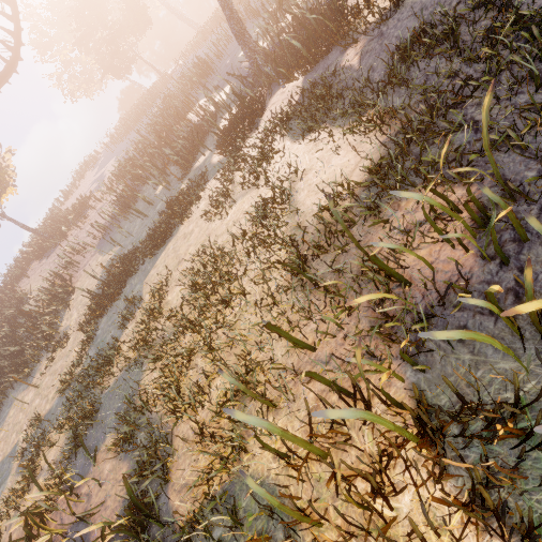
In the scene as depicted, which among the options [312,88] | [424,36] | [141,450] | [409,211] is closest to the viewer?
[409,211]

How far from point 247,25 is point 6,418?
24531 millimetres

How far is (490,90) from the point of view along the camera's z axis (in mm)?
2770

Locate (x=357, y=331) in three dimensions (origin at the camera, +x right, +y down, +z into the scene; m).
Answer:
(0.90, 0.63, 3.68)

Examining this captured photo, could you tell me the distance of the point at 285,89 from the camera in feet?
35.4

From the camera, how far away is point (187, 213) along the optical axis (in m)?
10.9

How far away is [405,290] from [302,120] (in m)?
6.19

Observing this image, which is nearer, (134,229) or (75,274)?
(134,229)

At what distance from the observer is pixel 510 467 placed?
91.3 inches

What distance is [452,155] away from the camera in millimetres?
4177

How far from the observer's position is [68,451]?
8.37 m

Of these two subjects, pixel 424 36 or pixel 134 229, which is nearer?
pixel 424 36

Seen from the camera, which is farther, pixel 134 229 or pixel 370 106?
pixel 134 229

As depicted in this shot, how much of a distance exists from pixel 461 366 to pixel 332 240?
2615 mm

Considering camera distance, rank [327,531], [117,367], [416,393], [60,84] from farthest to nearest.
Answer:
[60,84] → [117,367] → [327,531] → [416,393]

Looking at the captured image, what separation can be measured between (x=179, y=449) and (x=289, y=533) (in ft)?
7.58

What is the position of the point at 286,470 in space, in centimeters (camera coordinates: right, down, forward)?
(15, 205, 357)

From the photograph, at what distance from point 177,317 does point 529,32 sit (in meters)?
7.33

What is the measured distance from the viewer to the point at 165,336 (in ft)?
25.6

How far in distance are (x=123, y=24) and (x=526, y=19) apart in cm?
4413

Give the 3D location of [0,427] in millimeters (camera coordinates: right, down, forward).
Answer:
(-11590, 6692, 14268)

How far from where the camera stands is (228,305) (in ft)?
20.0

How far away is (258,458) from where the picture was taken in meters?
3.93
